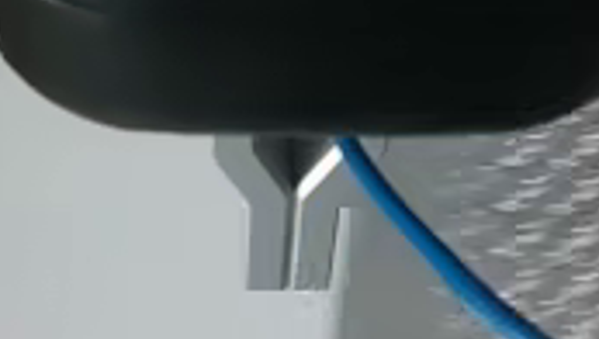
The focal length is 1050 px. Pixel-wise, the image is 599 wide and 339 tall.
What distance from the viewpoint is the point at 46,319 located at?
0.467 m

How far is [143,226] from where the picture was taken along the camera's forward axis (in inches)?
18.79

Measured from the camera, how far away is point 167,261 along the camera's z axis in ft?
1.521

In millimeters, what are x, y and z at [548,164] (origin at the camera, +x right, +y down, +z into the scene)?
(100, -2, 434)

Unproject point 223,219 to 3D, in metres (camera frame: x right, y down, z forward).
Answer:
(-0.034, 0.022, 0.464)

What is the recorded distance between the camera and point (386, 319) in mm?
422

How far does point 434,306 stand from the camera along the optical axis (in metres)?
0.420

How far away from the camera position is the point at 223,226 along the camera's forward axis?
1.517ft

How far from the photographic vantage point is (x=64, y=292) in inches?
18.57

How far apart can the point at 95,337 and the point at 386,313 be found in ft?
0.424

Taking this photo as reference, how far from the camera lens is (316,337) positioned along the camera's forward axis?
1.397 feet

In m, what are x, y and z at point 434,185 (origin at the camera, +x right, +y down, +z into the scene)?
(0.056, 0.007, 0.443)

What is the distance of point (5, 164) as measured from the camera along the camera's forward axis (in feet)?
1.686
